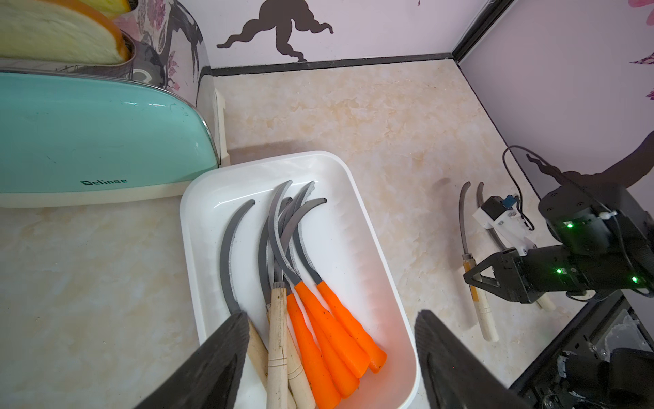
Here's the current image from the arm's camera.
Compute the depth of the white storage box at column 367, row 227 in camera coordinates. About 14.3 in
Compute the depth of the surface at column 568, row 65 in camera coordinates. About 22.0 in
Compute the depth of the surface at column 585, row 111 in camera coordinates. About 21.8 in
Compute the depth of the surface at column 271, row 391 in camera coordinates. About 10.2 in
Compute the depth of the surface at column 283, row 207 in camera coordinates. About 15.4 in
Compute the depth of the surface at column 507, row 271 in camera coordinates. About 13.1 in
